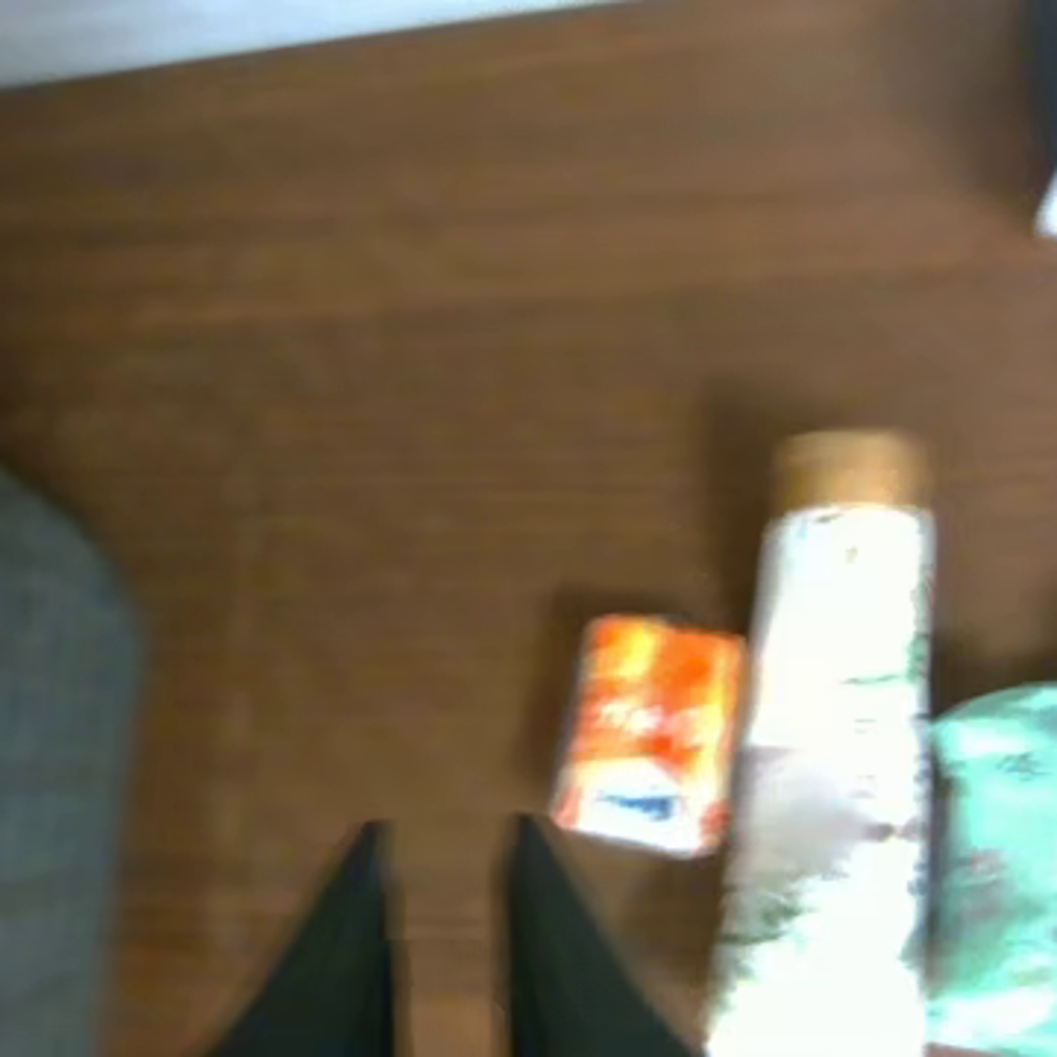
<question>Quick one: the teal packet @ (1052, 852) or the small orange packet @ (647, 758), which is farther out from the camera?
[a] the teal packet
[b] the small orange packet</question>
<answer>b</answer>
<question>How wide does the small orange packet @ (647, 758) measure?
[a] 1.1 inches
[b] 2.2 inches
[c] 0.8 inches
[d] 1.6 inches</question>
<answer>b</answer>
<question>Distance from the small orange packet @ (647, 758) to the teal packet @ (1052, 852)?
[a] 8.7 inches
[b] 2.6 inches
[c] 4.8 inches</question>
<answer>c</answer>
